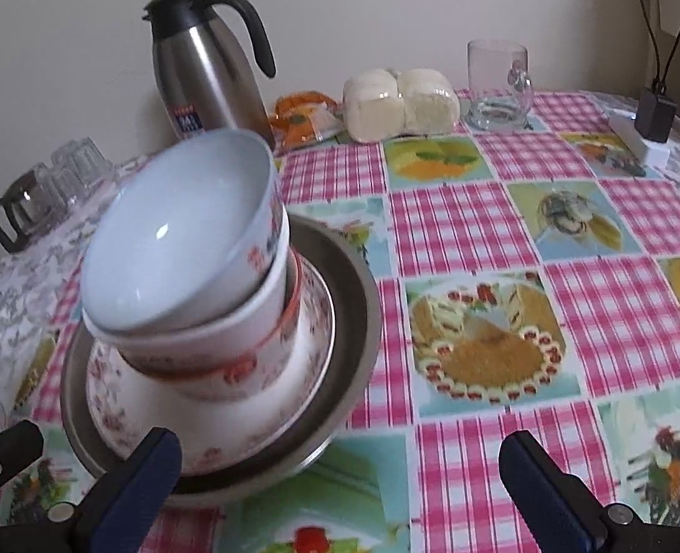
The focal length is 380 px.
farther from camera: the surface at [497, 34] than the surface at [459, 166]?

Yes

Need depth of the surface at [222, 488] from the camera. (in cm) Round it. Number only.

16

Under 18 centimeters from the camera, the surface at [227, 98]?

No

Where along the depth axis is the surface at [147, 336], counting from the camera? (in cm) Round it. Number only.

14

